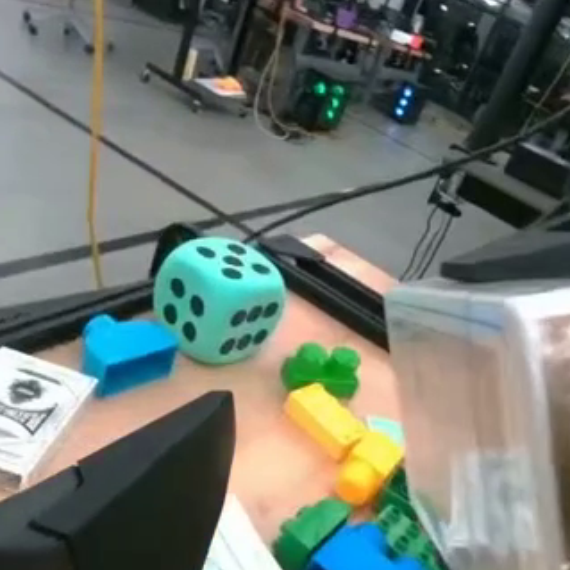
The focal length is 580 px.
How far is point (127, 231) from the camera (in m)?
2.364
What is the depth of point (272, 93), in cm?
443.3
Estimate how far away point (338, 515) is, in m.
0.359
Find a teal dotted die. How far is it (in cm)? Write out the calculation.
Location: (220, 288)
Endpoints: (171, 253), (261, 342)
Span in pixels = sqrt((261 - 171)^2 + (342 - 253)^2) = 127 px
Actual span: about 10.5 cm
Depth = focal length * actual span / span in pixels = 580 * 10.5 / 127 = 48.0 cm
